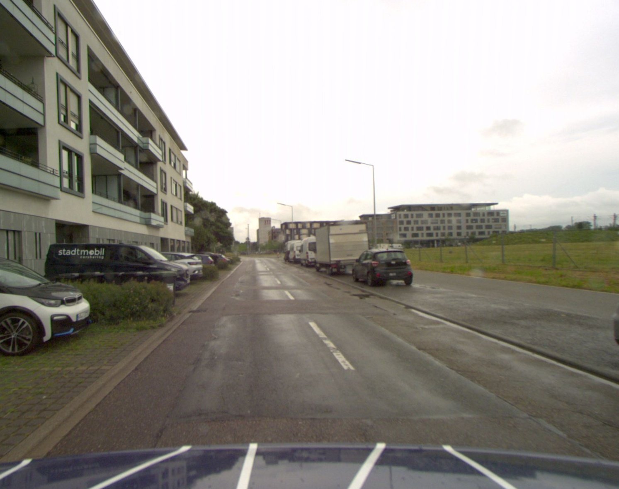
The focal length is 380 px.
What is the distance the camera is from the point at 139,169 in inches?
1263

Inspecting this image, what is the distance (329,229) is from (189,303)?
36.2ft

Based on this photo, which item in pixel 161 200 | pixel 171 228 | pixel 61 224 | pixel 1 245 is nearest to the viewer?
pixel 1 245

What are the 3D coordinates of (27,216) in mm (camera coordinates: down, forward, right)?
(-1274, 15066, -12402)

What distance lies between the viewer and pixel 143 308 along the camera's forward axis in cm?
771

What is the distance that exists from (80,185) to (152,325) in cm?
1680

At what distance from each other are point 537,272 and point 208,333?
15.1 m

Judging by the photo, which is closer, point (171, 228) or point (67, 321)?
point (67, 321)

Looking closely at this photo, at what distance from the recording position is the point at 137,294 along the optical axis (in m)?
7.72

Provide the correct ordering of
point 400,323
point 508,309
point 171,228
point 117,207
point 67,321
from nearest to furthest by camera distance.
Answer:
point 67,321 < point 400,323 < point 508,309 < point 117,207 < point 171,228

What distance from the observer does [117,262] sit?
1220 centimetres

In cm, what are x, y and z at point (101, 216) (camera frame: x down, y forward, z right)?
(-186, 2304, -1359)

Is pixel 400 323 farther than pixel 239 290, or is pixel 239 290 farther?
pixel 239 290

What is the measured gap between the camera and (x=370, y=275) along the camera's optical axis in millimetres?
15385

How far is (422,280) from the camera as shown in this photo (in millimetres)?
17043

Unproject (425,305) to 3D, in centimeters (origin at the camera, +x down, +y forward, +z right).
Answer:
(167, 1088, 310)

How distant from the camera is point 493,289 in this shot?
13.2 m

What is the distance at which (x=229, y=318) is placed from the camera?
904cm

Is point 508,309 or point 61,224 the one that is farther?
point 61,224

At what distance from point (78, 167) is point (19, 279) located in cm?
1689

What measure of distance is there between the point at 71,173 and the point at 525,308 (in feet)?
69.4

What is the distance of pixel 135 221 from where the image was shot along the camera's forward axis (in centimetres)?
3010

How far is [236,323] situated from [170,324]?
1591mm
